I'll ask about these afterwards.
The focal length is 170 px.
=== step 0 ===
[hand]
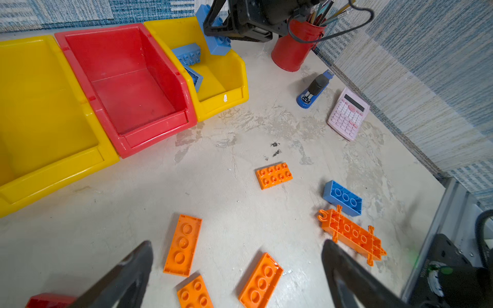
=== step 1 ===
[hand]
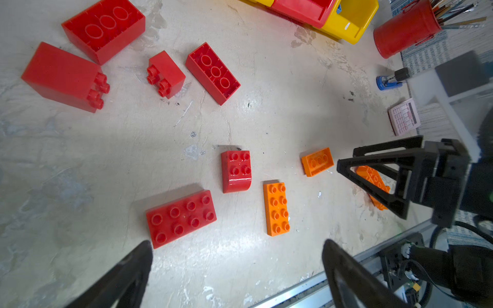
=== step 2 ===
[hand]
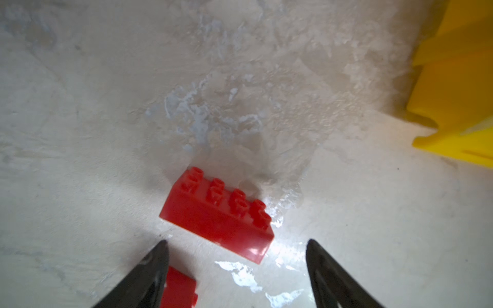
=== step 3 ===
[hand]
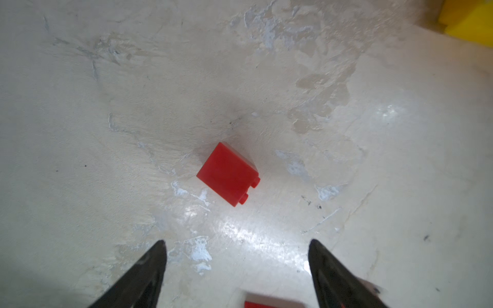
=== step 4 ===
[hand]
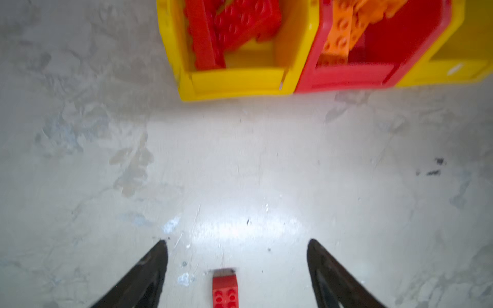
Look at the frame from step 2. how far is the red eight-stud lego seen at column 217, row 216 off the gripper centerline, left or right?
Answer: The off-center distance of the red eight-stud lego seen at column 217, row 216 from the gripper centerline is 1.0 cm left.
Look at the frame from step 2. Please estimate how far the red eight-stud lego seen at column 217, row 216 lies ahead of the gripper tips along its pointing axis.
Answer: Measured along the approach axis, the fingertips are short of the red eight-stud lego seen at column 217, row 216 by 1.2 cm.
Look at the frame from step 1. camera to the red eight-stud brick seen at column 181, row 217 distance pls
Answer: The estimated depth of the red eight-stud brick seen at column 181, row 217 from the camera is 17.0 cm.
